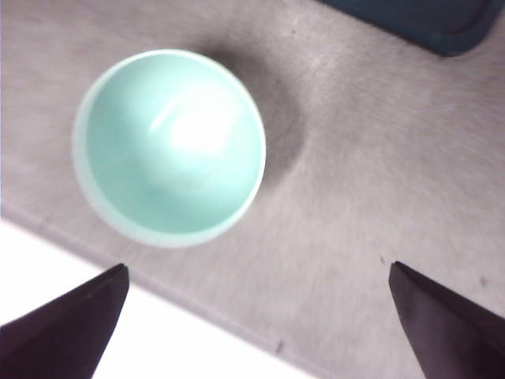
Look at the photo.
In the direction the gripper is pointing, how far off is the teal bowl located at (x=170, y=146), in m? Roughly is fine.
Approximately 0.17m.

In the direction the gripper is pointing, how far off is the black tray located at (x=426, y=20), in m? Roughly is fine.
Approximately 0.16m.

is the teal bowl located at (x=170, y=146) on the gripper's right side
No.

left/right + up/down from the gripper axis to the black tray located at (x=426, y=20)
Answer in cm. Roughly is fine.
Right by 11cm and up by 9cm.

